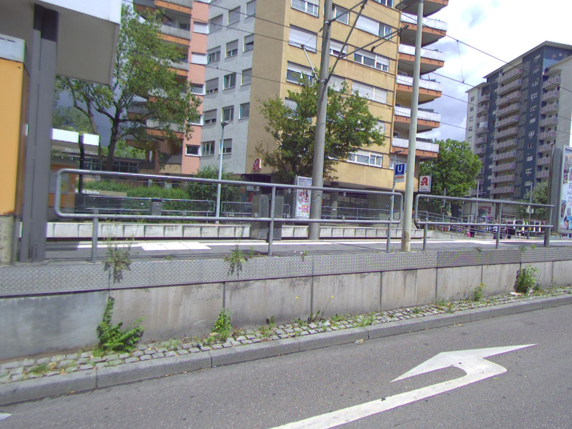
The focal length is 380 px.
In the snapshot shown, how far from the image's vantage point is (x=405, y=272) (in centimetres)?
576

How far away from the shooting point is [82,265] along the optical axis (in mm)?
3810

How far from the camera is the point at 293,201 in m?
17.3

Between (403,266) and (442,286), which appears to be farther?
(442,286)

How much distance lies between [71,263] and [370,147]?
3144 cm

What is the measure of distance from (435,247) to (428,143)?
1208 inches

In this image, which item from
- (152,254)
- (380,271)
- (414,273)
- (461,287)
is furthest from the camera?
(461,287)

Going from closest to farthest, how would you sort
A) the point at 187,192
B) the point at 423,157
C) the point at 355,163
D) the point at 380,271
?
the point at 380,271, the point at 187,192, the point at 355,163, the point at 423,157

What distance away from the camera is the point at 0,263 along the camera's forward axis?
357cm

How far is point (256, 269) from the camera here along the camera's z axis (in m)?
4.65

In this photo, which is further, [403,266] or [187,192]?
[187,192]

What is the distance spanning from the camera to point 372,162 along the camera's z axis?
33323mm

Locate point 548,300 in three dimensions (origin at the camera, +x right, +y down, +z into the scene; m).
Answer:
(4.89, 1.54, 6.65)

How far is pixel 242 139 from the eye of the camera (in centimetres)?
3181

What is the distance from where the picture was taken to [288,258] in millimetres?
4857

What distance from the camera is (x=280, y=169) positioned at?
26356 mm

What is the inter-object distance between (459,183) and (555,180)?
34226mm

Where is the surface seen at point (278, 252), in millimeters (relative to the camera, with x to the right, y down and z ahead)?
(-103, 495, 5147)

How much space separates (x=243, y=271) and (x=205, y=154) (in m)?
31.9

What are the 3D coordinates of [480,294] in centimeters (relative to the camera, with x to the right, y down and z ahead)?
(351, 138, 653)

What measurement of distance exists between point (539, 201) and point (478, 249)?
2275 mm

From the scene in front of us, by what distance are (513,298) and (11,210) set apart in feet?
24.1

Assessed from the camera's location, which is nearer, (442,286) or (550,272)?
(442,286)
